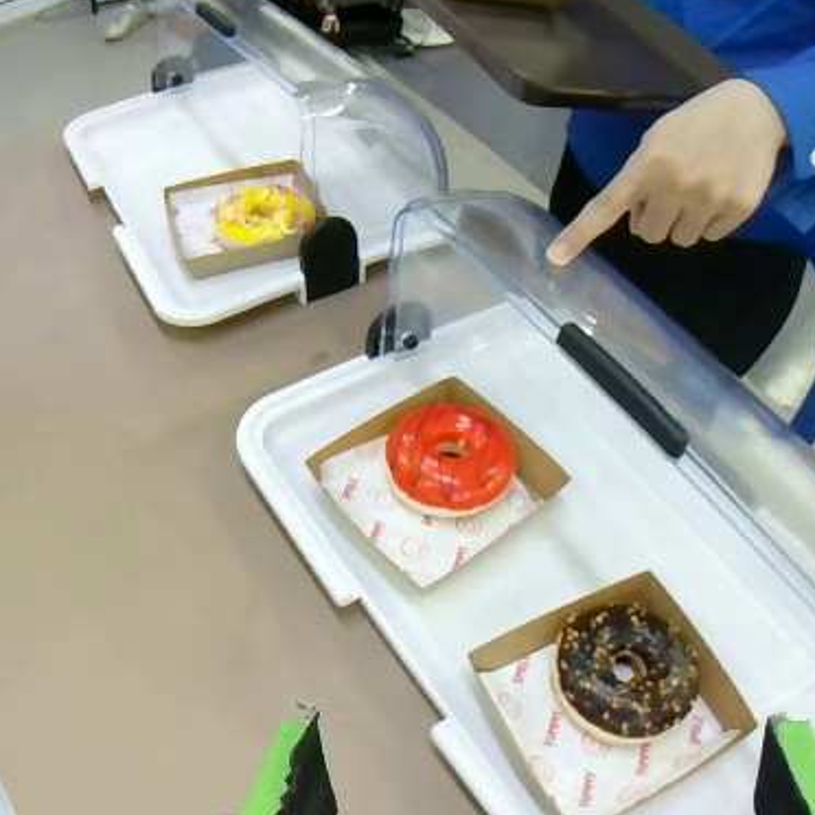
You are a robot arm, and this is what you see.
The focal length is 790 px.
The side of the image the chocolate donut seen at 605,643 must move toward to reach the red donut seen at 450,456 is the left.
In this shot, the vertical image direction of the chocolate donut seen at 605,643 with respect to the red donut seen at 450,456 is down.
